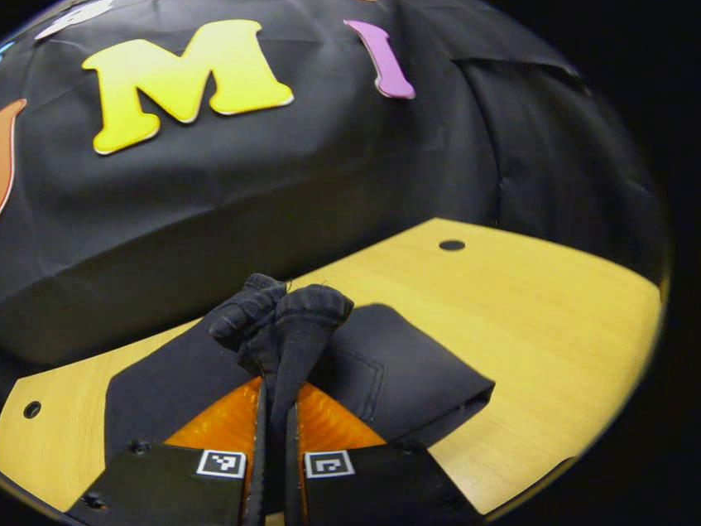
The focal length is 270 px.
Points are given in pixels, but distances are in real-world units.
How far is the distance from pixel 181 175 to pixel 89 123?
187 millimetres

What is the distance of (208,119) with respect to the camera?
11.25 inches

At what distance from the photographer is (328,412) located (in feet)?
0.31

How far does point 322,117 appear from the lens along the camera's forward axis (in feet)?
1.23

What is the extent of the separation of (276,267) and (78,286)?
316 millimetres

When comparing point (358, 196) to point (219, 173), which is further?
point (358, 196)

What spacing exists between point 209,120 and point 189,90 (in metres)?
0.07

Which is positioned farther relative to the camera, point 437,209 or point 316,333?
point 437,209

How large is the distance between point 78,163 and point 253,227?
290mm

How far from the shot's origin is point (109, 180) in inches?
8.68

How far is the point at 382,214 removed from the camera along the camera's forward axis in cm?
50.8

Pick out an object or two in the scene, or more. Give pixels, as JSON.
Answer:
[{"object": "wooden table", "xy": [548, 320]}, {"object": "black jeans", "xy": [408, 378]}]

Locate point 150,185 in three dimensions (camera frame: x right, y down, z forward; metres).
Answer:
(-0.252, -0.123, 0.259)

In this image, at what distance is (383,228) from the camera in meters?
0.52

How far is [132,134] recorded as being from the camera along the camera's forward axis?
0.23 meters

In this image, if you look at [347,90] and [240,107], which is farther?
[347,90]

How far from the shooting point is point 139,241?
0.27 meters

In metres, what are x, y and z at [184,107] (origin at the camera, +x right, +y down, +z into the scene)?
(-0.212, -0.262, 0.260)
